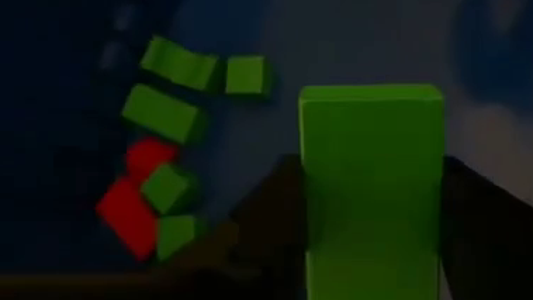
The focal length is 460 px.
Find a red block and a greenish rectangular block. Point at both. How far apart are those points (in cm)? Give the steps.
Red block: at (124, 210), depth ≈ 34.8 cm
Greenish rectangular block: at (177, 64), depth ≈ 37.7 cm
Offset in the image plane ≈ 11.8 cm
Depth offset = 37.7 − 34.8 = 2.9 cm
Straight-line distance = √(offset in the image plane² + depth offset²) = √(11.8² + 2.9²) = 12.2 cm
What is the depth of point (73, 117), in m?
0.319
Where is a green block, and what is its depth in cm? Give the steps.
Location: (158, 111)
Edges: (128, 97), (201, 132)
Size in the image = √((201 − 128)² + (132 − 97)²) = 81 px
True size ≈ 6.4 cm
Distance = focal length × true size / size in the image = 460 × 6.4 / 81 = 36.3 cm
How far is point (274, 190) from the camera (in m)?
0.084
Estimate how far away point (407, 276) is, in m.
0.095
